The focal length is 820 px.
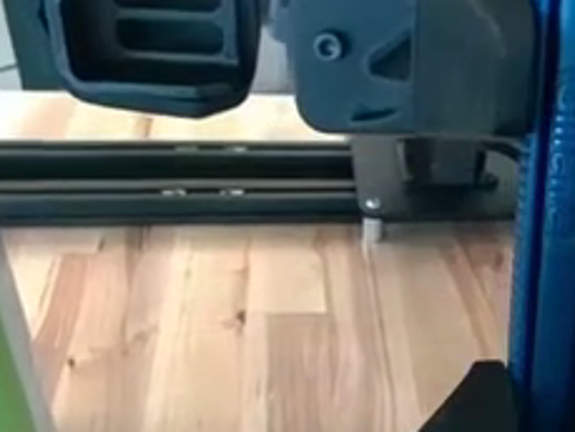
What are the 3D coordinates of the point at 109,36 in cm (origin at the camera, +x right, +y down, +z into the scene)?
(-3.5, -3.6, 18.2)

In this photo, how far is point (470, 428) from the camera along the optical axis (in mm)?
81

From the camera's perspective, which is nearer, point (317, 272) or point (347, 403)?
point (347, 403)

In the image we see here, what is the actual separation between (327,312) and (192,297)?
0.079 m

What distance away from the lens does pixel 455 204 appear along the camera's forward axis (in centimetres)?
53.7

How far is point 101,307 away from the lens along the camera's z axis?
1.592 ft

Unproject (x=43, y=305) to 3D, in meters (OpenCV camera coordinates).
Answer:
(-0.131, 0.051, 0.488)

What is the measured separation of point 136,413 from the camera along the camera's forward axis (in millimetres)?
417

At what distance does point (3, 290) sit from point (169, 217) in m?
0.248

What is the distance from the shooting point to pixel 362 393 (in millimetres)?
421

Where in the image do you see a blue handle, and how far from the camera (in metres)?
(556,144), 0.090 metres

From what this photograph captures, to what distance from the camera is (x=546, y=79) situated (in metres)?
0.089

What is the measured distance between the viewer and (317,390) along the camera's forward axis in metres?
0.424

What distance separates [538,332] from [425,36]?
45mm

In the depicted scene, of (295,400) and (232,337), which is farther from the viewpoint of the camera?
(232,337)

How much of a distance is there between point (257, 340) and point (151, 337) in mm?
56

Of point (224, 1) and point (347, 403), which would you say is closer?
point (224, 1)

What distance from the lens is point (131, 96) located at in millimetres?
183
